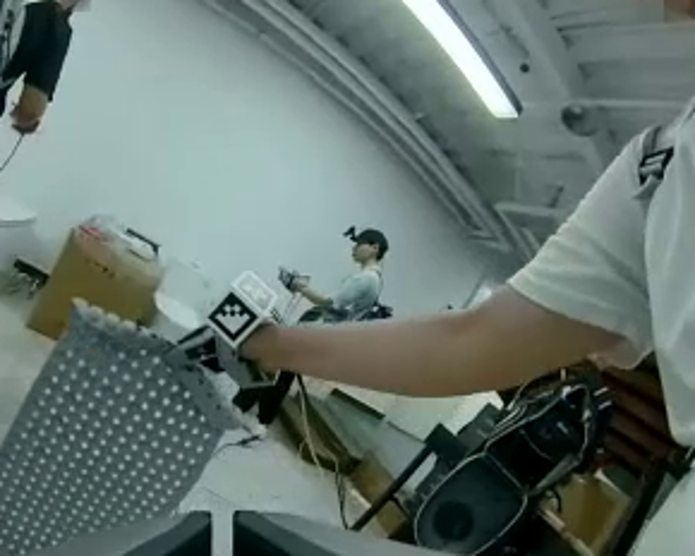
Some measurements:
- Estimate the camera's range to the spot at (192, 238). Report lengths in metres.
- Its depth is about 2.540 m.
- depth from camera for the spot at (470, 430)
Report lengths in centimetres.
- That's 234.0 cm.
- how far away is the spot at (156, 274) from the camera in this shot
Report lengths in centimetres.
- That's 189.0 cm.
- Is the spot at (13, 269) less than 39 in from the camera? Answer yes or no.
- No
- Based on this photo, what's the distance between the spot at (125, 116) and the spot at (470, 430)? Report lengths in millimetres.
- Close to 3136 mm.
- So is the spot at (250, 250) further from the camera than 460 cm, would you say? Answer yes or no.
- No
